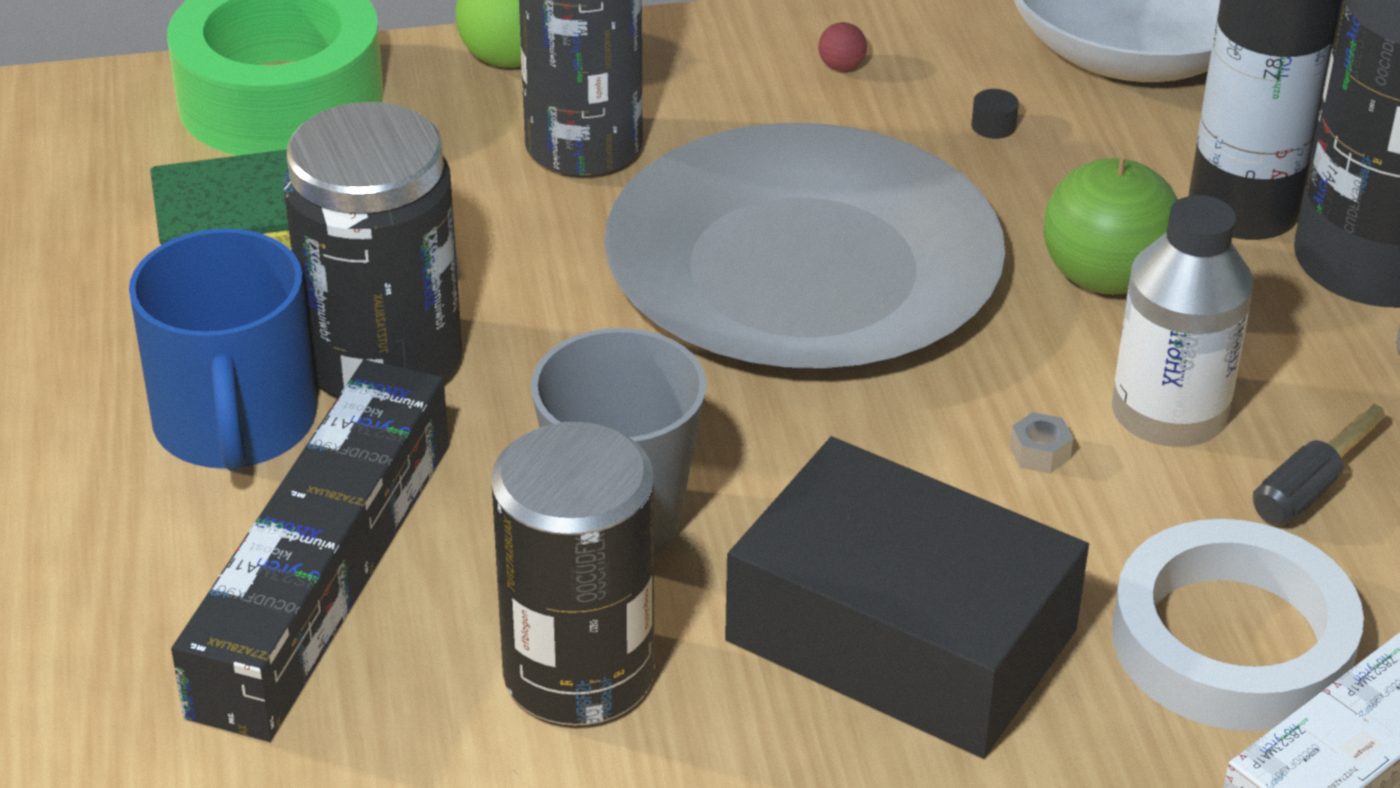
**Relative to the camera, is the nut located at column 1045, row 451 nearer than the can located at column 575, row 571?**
no

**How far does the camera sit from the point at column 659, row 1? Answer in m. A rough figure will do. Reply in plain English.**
The point at column 659, row 1 lies at roughly 1.9 metres from the camera.

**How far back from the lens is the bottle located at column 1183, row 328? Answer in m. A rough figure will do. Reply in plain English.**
The range from the camera to the bottle located at column 1183, row 328 is 1.2 metres.

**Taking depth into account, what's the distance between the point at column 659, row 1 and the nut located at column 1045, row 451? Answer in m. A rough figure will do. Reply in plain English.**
The direct distance between the point at column 659, row 1 and the nut located at column 1045, row 451 works out to 0.7 metres.

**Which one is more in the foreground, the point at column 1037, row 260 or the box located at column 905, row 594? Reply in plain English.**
Between the point at column 1037, row 260 and the box located at column 905, row 594, the one more in the foreground is the box located at column 905, row 594.

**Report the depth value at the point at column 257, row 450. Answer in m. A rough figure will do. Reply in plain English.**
From where the picture was taken, the point at column 257, row 450 is about 1.2 metres away.

